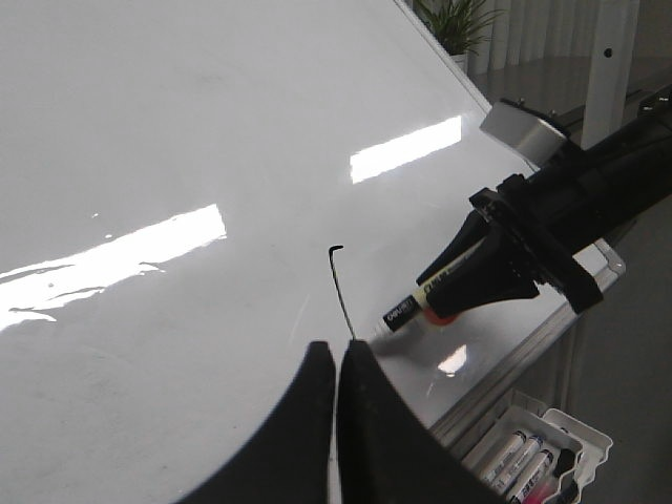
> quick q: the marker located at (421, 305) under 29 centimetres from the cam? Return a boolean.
False
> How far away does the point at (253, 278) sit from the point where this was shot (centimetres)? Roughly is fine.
36 centimetres.
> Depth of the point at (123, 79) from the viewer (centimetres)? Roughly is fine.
40 centimetres.
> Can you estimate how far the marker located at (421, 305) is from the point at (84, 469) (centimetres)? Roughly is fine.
23 centimetres.
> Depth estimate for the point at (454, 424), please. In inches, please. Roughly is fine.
15 inches.
